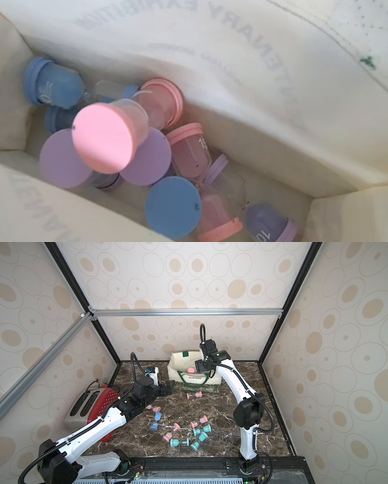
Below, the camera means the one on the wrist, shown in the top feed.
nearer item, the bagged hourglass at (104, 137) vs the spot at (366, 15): the spot at (366, 15)
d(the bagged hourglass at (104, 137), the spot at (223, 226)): 13.0 cm
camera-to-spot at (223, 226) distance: 26.0 cm
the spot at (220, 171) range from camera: 31.0 cm
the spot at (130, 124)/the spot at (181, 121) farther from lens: the spot at (181, 121)
